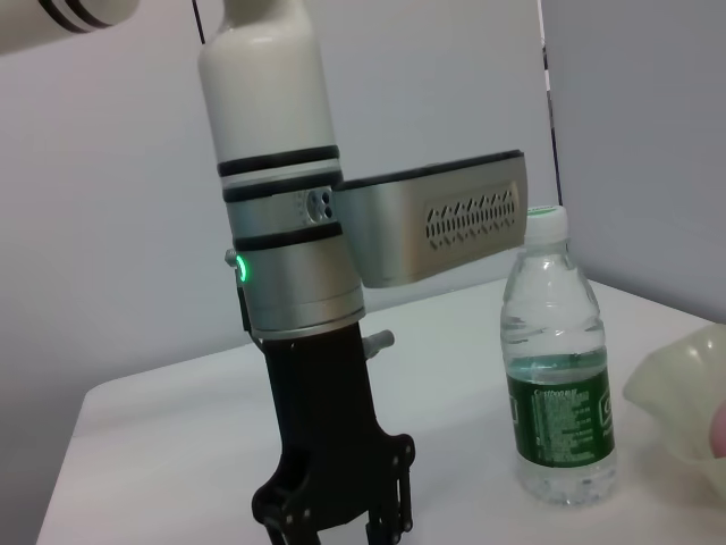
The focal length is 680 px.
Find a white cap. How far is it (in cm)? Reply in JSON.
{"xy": [546, 220], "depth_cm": 37.9}
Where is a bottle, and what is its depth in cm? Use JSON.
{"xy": [553, 332], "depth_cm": 38.8}
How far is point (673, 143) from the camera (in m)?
0.668
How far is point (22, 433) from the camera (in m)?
0.800
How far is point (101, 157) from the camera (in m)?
0.758
